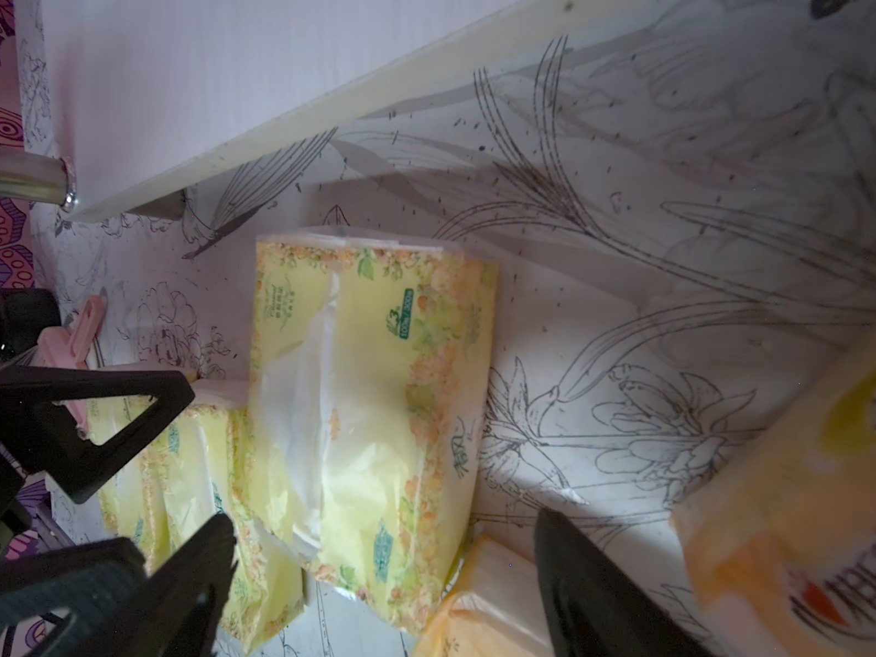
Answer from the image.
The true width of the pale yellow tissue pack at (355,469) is 9.7 centimetres.
